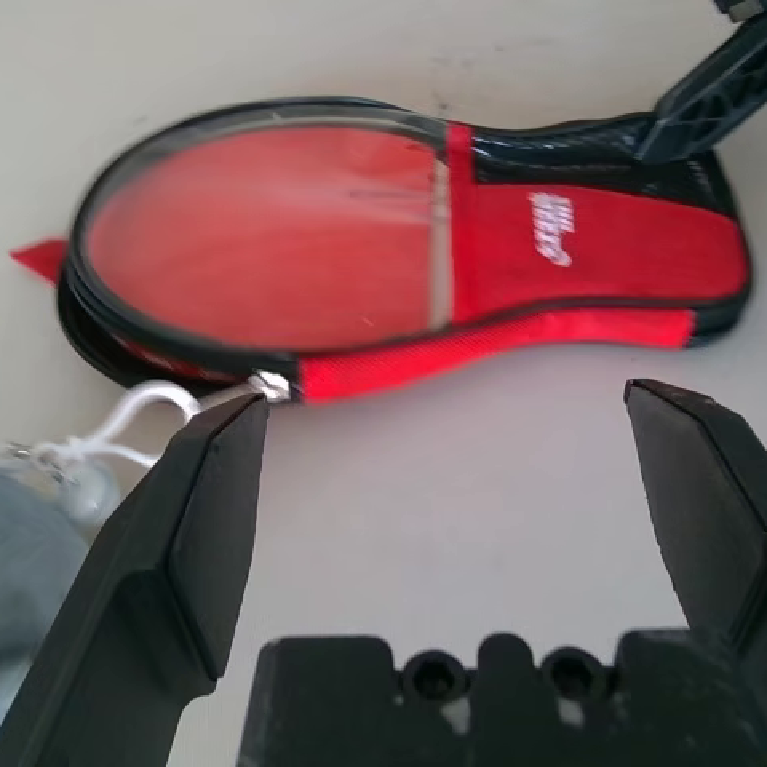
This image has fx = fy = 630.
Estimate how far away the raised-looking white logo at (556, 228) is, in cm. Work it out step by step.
Actual span ≈ 1.6 cm
Edges: (534, 230), (573, 228)
Span in pixels = √((573 − 534)² + (230 − 228)²) = 39 px
Distance from the camera = focal length × actual span / span in pixels = 630 × 1.6 / 39 = 25.8 cm
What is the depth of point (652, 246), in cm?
26.0
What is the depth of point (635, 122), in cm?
28.2
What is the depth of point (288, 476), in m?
0.212
